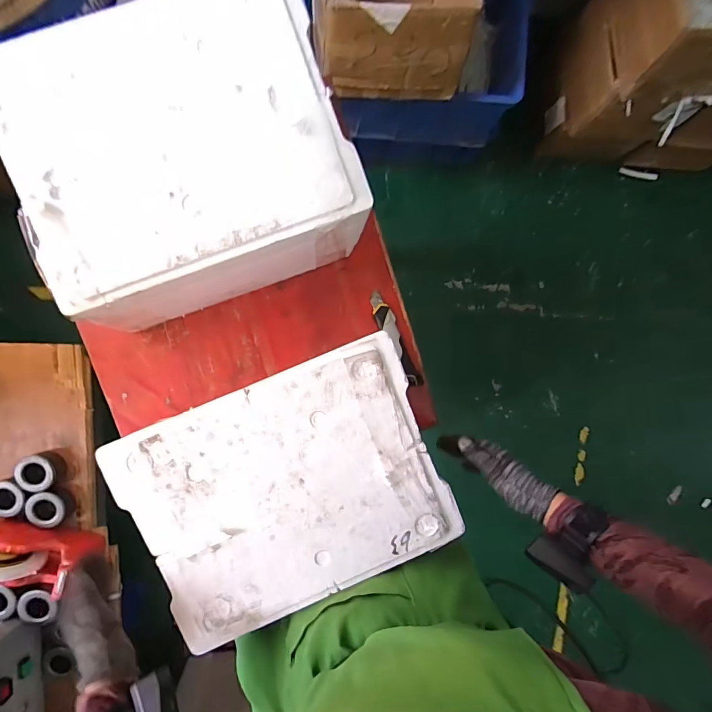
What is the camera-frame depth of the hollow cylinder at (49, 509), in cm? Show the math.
Edges: (23, 509), (75, 509)
True span across the line of sight: about 8.7 cm
Apparent span = 75 - 23 = 52 px
Focal length: about 400 px
Depth = focal length * true span / apparent span = 400 * 8.7 / 52 = 66.9 cm
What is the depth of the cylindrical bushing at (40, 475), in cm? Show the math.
Edges: (13, 472), (67, 472)
True span across the line of sight: about 9.1 cm
Apparent span = 67 - 13 = 54 px
Depth = focal length * true span / apparent span = 400 * 9.1 / 54 = 67.4 cm
